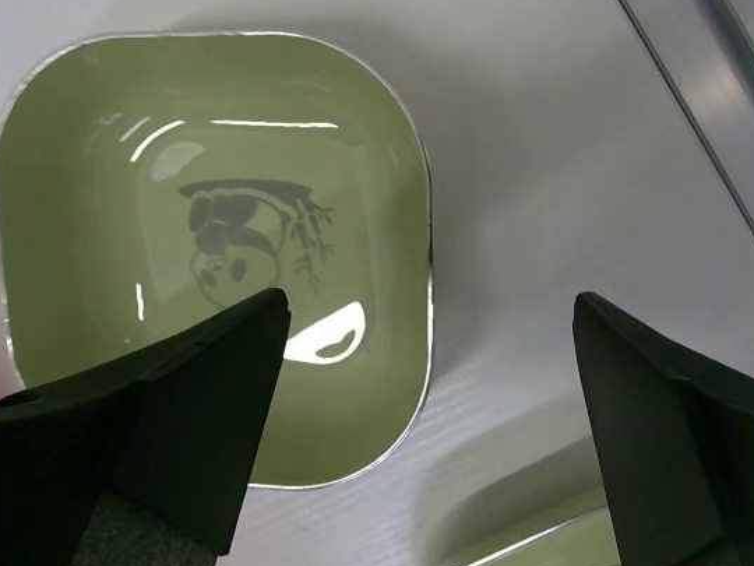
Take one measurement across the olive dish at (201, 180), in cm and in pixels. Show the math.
Actual size ≈ 14.1 cm
Opposite edges: (0, 266), (430, 257)
Size in pixels = √((430 - 0)² + (266 - 257)²) = 430 px
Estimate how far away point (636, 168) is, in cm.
18.7
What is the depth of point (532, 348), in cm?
19.9
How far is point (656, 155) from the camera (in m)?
0.186
